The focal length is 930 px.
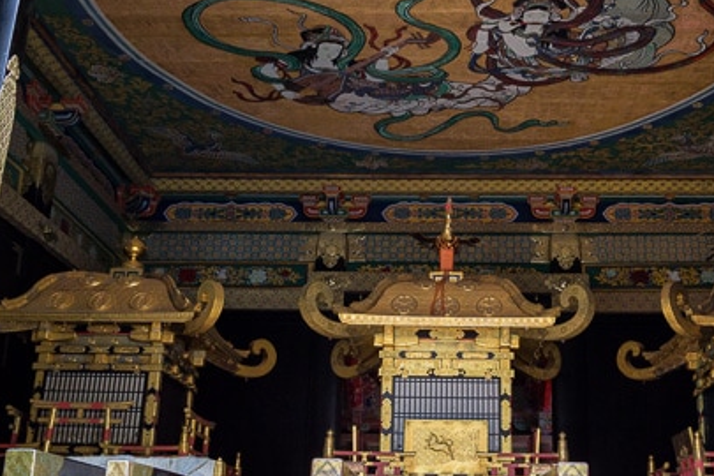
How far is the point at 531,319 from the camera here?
598 cm

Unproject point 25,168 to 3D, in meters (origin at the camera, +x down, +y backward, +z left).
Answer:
(-0.53, -7.40, 2.52)

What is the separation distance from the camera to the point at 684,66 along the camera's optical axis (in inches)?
273

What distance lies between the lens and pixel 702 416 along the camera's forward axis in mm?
6594

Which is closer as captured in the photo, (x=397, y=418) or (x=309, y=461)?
(x=397, y=418)

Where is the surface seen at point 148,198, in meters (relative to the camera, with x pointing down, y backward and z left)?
(-0.39, -9.34, 2.02)

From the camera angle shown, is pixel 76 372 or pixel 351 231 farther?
pixel 351 231

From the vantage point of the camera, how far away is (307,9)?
21.2ft

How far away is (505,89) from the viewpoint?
742 centimetres

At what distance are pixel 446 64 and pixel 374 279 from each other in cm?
262

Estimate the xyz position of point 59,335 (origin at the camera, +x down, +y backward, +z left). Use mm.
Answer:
(680, -6683, 2056)

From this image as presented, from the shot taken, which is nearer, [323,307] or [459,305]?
[459,305]

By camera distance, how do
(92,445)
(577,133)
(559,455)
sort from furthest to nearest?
(577,133), (92,445), (559,455)

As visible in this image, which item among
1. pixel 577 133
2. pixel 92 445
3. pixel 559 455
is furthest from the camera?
pixel 577 133

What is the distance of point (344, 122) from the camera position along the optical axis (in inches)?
322

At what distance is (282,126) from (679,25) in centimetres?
352

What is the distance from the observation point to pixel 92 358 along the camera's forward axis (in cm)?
665

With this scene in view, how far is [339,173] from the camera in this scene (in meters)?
9.24

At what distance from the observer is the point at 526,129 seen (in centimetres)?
813

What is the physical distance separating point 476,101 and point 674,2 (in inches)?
78.2

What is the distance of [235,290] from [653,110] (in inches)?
169

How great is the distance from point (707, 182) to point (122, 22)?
5.58 m

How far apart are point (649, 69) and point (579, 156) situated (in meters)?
1.63
